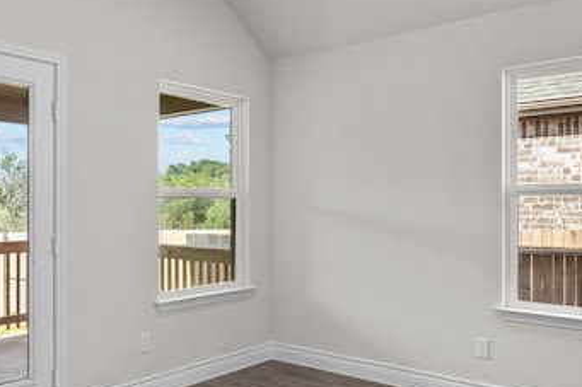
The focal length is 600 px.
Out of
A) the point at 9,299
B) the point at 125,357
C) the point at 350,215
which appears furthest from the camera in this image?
the point at 350,215

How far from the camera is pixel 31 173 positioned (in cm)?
324

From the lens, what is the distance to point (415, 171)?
4029 millimetres

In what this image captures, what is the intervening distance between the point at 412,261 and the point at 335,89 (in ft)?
4.60

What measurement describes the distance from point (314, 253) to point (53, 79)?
2245 millimetres

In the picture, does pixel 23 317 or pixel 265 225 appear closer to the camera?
pixel 23 317

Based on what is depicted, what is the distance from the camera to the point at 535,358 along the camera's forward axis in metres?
3.53

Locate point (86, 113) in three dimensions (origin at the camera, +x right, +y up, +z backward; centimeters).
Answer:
(-120, 47, -351)

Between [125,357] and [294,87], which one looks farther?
[294,87]

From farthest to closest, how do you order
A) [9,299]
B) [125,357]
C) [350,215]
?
1. [350,215]
2. [125,357]
3. [9,299]

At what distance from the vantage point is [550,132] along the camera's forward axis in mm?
3595

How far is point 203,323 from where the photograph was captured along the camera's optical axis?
4250 millimetres

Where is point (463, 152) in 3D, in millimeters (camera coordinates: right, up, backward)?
(1104, 261, -3815)

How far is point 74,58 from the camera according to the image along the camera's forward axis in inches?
136

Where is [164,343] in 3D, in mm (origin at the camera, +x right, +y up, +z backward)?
(-842, -1002, -3954)

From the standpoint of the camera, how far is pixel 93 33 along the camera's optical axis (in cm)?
355

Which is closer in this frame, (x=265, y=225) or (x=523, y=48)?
(x=523, y=48)

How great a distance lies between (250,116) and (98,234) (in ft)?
5.31

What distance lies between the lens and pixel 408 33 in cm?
408

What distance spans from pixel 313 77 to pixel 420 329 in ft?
6.68

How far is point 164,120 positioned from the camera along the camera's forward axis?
4.06 metres

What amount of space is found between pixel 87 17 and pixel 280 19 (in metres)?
1.46

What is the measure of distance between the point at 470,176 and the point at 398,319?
43.5 inches
